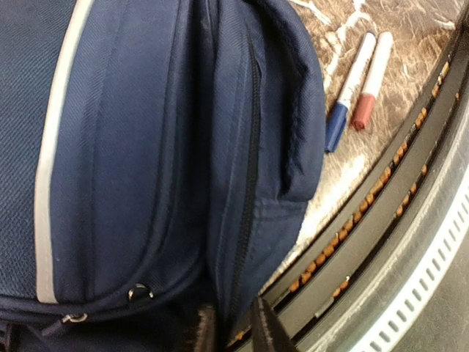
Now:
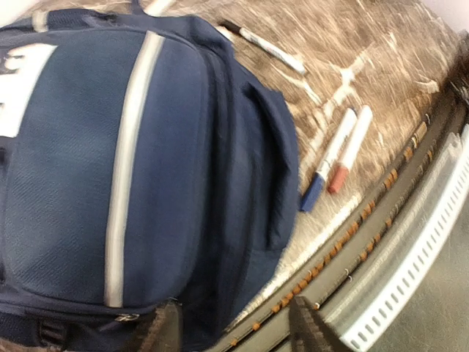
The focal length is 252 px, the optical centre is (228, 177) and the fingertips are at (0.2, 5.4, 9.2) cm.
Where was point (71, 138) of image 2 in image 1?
out of view
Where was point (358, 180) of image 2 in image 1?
[387, 116]
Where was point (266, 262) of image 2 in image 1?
[284, 219]
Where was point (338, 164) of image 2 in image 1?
[361, 94]
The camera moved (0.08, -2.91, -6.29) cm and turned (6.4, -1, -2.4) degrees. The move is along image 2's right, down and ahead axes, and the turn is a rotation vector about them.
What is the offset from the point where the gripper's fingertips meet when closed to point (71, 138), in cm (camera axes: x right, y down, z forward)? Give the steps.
In image 1: out of view, so can't triangulate
Estimated depth ≈ 15.7 cm
Right of the camera ≈ -11.4 cm
Down from the camera ≈ -2.8 cm
Offset = (right, down, depth) - fingertips = (-11.4, -2.8, 15.7) - (0.2, 5.4, 9.2) = (-11.6, -8.2, 6.5) cm
Between the fingers? no
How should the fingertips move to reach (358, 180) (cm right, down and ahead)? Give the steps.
In image 1: (387, 116)
Lens distortion: too large to triangulate
Estimated depth ≈ 24.5 cm
Right of the camera ≈ 14.0 cm
Down from the camera ≈ 0.3 cm
Offset = (right, down, depth) - fingertips = (14.0, 0.3, 24.5) - (0.2, 5.4, 9.2) = (13.8, -5.1, 15.3) cm
Between the fingers? no
